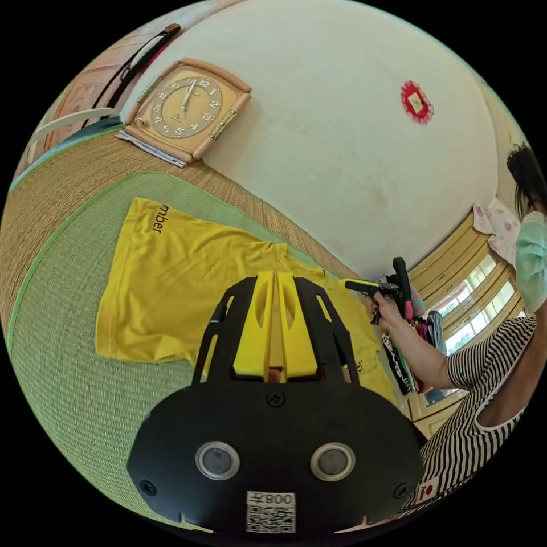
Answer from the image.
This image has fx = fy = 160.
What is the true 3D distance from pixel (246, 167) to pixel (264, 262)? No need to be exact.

577 millimeters

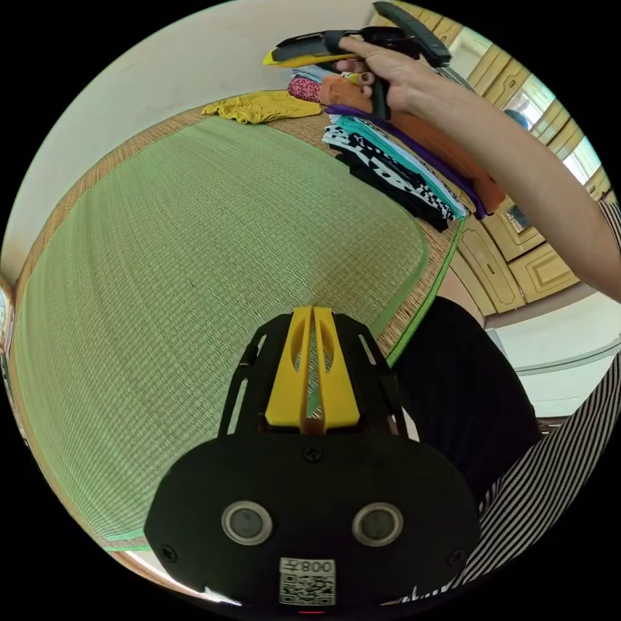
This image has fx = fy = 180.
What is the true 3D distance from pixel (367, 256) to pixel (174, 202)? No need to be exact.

350 millimeters

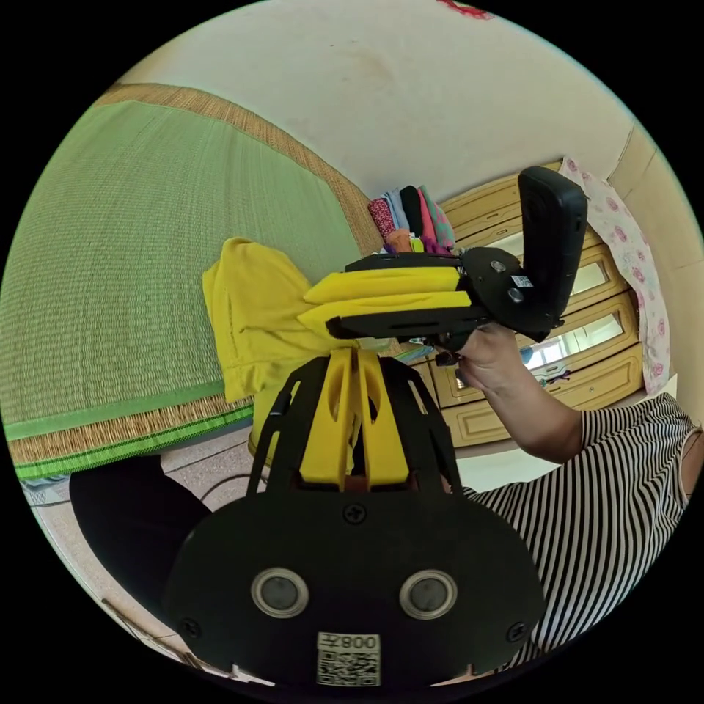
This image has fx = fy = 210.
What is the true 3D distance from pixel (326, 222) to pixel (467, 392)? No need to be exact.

1488 millimeters

